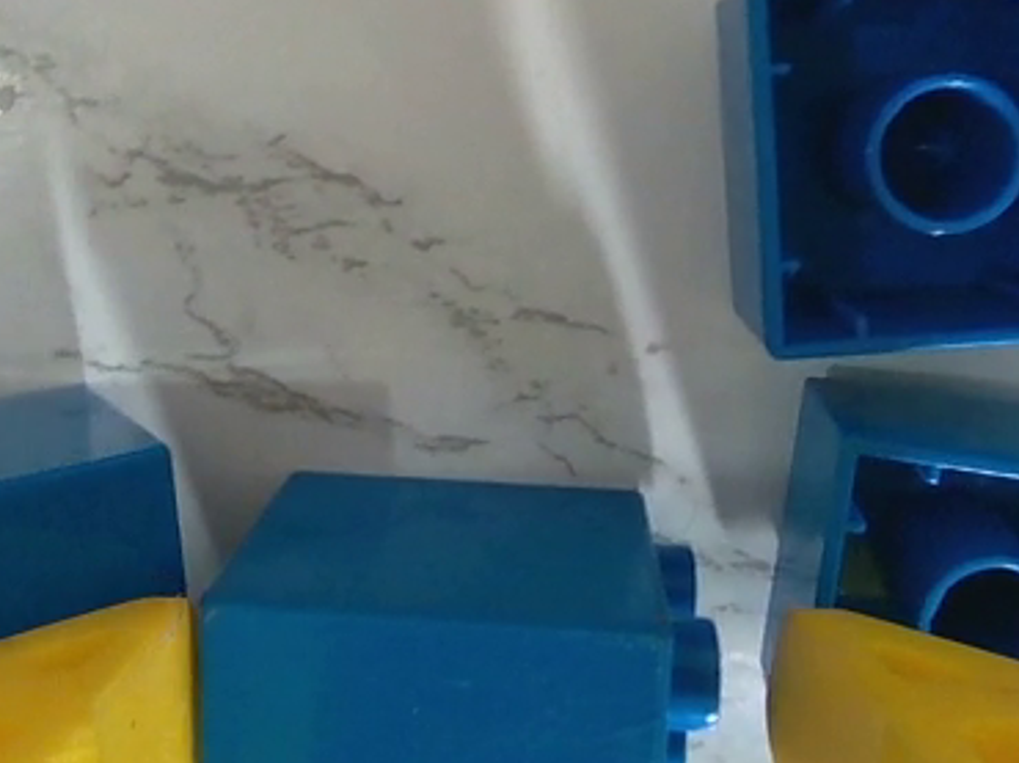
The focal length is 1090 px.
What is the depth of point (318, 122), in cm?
11.4
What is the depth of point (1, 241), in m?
0.118
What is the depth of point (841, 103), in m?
0.098
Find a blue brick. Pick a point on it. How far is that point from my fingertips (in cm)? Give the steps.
Where the fingertips would meet: pixel (491, 661), depth: about 9.3 cm
Blue brick: pixel (433, 690), depth: about 8.5 cm
Ahead = object depth - fingertip depth = 8.5 - 9.3 = -0.8 cm
Right of the fingertips: about -0.5 cm
Down from the fingertips: about -0.1 cm
Straight-line distance = sqrt(ahead^2 + right^2 + down^2) = sqrt((-0.8)^2 + (-0.5)^2 + (-0.1)^2) = 0.9 cm
